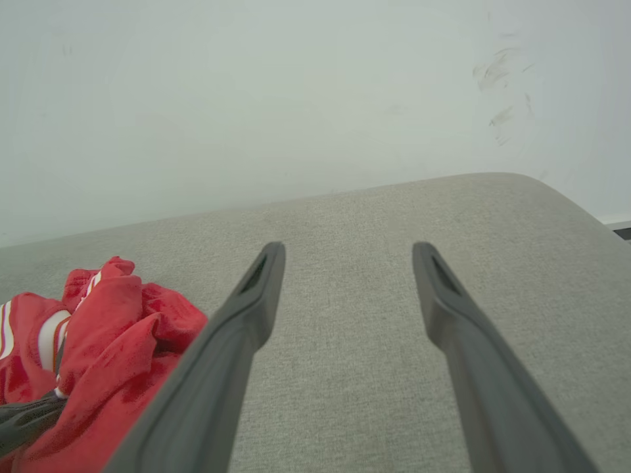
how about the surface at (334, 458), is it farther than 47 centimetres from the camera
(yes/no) no
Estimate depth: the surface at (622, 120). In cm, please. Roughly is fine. 58
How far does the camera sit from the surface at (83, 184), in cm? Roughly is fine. 70
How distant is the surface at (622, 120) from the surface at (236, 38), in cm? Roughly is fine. 77
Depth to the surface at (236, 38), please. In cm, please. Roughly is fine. 54
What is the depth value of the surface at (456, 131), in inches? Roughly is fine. 24
